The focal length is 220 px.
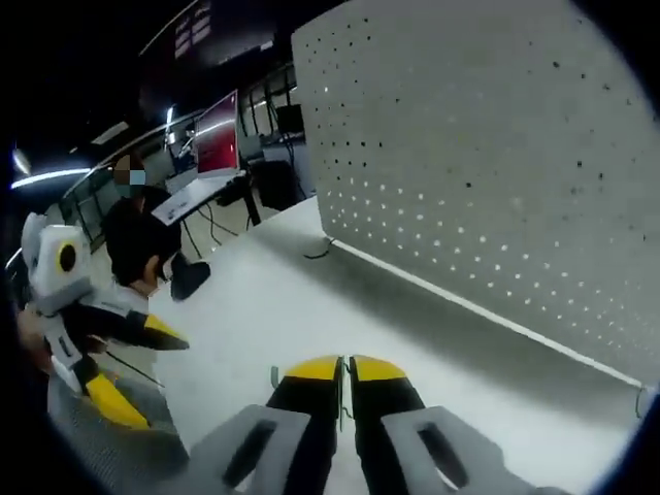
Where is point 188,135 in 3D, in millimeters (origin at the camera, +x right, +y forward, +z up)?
(-3646, 3597, 2767)

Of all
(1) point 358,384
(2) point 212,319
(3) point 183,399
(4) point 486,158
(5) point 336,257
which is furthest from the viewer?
(5) point 336,257

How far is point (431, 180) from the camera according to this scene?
20.3 centimetres

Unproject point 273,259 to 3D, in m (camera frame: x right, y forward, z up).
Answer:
(-0.128, 0.389, -0.012)

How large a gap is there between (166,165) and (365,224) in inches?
215.66

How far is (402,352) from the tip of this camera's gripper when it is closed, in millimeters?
116

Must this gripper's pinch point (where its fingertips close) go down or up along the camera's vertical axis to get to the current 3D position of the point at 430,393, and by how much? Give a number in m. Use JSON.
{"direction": "down", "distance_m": 0.084}

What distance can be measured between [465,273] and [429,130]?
0.163m

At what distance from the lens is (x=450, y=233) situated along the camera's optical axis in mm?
217

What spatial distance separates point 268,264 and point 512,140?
0.392 metres

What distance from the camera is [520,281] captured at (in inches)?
6.83

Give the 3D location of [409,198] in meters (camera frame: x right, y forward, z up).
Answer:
(0.076, 0.234, 0.062)

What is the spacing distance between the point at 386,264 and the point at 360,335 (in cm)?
13.1

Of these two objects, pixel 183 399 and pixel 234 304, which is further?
pixel 234 304

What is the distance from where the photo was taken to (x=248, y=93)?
163.68 inches

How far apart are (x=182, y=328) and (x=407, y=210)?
38.0cm

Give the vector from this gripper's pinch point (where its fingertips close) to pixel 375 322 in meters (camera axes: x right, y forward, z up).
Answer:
(0.029, 0.127, -0.029)

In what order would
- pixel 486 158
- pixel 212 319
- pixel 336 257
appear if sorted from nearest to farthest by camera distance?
pixel 486 158, pixel 212 319, pixel 336 257

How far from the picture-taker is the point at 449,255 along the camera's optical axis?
232 mm

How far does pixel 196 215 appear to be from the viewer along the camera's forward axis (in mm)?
2711

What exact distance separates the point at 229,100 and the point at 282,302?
0.566 m

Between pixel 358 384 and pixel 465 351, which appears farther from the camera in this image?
pixel 465 351

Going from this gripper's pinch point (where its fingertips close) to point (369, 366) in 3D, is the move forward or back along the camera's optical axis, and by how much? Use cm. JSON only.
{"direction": "back", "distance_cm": 3.9}

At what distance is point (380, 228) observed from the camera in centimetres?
29.5

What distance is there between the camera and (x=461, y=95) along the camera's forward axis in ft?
0.425

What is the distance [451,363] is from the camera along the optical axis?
192 millimetres

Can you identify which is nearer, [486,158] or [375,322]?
[486,158]
